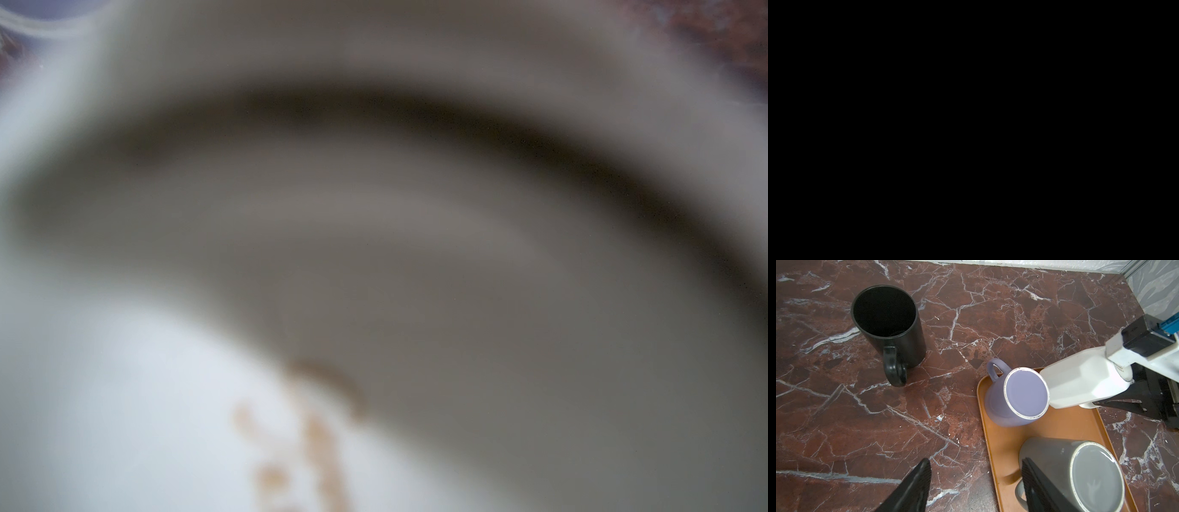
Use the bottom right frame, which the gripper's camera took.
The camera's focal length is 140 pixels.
1. How much must you move, and which ways, to put your fingers on the black mug near (889,325) in m? Answer in JSON. Use signs: + is right and down and forward.
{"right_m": -0.15, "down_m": -0.06, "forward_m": 0.21}
2. What's the fingertip-to-target distance if the target is the grey mug near (1080,473) in m? Answer in JSON.
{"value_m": 0.15}
3. What's the fingertip-to-target distance if the target is the white faceted mug near (1080,383) in m? Answer in JSON.
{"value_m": 0.20}
